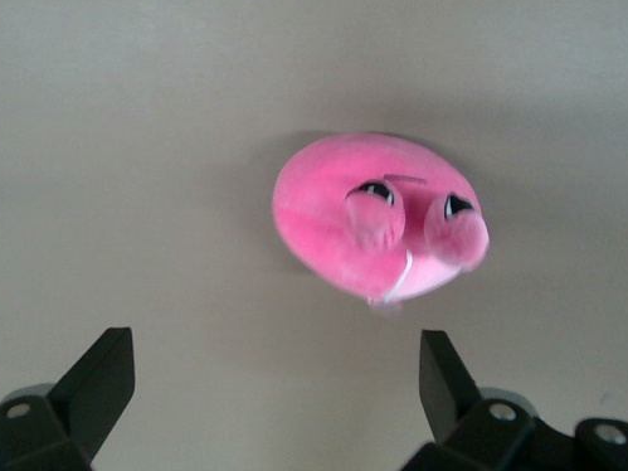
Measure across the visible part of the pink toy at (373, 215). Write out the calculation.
Real size: about 15.5 cm
Endpoints: (296, 254), (458, 173)
Size in pixels = sqrt((458 - 296)^2 + (254 - 173)^2) = 181 px
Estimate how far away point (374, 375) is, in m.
0.565
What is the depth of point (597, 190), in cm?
52.2
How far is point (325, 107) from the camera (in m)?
0.497
